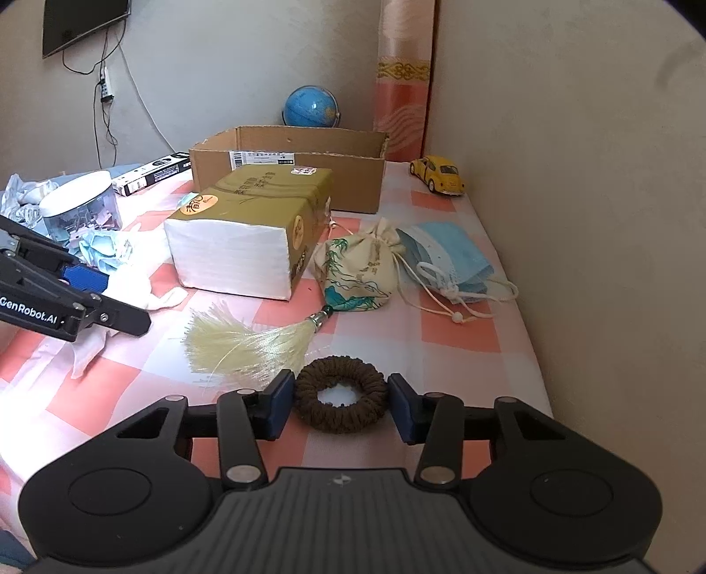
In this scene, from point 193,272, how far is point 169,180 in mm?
336

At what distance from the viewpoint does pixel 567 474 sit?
4.8cm

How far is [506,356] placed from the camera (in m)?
0.195

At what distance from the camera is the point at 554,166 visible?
19.6cm

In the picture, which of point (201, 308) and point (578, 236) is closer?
point (578, 236)

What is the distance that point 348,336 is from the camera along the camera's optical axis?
8.07 inches

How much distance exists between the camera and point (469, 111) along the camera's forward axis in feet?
1.373

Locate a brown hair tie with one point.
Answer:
[340,394]

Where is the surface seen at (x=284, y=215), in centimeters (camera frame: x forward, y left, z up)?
(20.5, 3.8, 5.7)

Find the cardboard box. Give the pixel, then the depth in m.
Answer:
(287, 177), 0.261 m

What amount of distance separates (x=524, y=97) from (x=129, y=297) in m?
0.379

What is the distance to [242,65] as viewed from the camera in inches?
41.18

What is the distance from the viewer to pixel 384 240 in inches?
9.70

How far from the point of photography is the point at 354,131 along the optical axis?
1.336 feet

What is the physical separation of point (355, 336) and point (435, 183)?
29.6 centimetres

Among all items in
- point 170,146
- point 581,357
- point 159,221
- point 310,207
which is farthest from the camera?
point 170,146

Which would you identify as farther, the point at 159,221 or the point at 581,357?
the point at 159,221

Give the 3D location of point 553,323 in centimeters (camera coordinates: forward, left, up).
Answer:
(19.3, -14.4, -1.4)

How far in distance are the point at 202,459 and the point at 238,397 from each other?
0.069 meters
